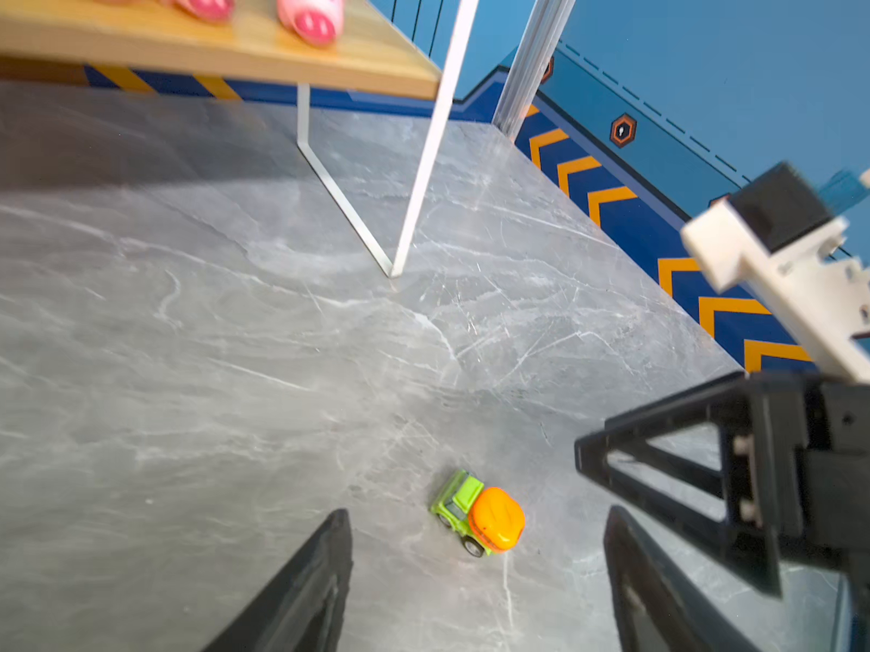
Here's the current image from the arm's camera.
[INFO] the truck at (480, 514) approach depth from the fingertips: 7.5 centimetres.
